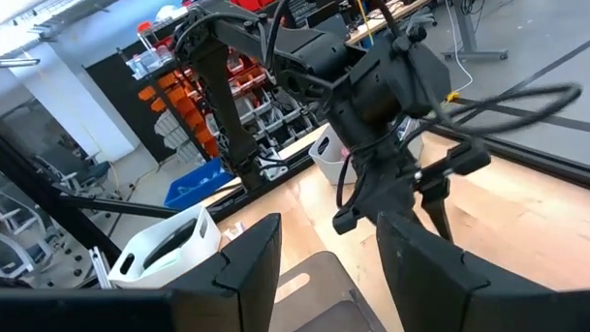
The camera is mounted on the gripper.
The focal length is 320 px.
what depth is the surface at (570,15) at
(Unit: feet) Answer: 9.3 ft or so.
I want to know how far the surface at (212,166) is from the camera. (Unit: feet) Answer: About 8.6 ft from the camera.
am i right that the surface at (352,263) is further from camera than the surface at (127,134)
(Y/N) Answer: N
